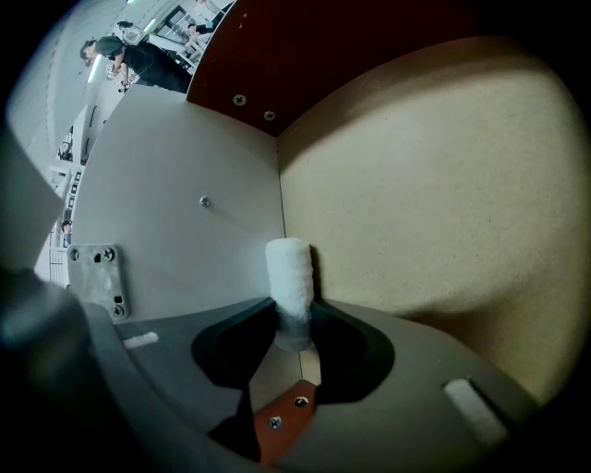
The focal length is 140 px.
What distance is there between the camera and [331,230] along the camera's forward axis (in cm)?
9.4

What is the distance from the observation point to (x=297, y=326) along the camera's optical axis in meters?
0.093

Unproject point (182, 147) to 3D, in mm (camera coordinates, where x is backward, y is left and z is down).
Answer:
(-74, 81, -60)

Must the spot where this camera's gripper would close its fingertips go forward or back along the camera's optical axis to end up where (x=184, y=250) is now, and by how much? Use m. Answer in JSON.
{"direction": "back", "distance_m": 0.036}

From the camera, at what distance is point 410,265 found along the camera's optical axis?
0.194 ft

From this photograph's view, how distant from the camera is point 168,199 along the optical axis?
2.63 inches

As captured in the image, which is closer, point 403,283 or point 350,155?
point 403,283

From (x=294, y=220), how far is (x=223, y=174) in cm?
6.9

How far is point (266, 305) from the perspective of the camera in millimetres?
87

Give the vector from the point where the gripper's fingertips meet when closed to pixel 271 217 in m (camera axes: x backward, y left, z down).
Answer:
(-0.015, 0.015, -0.065)

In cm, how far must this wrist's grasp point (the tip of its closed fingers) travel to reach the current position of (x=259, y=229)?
5.9

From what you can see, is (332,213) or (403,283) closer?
(403,283)

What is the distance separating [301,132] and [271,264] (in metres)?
0.122

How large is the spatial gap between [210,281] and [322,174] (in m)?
0.108

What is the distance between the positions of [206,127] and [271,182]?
76mm

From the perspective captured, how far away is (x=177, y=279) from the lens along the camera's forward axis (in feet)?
0.212

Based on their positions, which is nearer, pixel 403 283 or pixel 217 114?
pixel 403 283

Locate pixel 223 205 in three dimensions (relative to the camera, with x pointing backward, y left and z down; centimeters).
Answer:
(-9.3, 5.2, -1.8)

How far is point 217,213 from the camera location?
8.9 centimetres

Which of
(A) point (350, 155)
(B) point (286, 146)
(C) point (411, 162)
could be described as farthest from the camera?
(B) point (286, 146)

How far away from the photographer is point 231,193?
3.88 inches

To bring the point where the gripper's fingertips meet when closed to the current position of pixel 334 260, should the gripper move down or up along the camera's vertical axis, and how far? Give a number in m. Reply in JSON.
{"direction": "up", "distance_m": 0.033}

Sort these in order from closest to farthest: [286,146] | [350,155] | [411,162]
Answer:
[411,162] < [350,155] < [286,146]

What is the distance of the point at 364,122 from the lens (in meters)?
0.074

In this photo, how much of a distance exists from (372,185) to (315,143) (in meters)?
0.062

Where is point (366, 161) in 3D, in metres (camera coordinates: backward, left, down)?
(-0.076, -0.044, -0.043)

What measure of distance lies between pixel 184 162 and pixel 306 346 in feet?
0.548
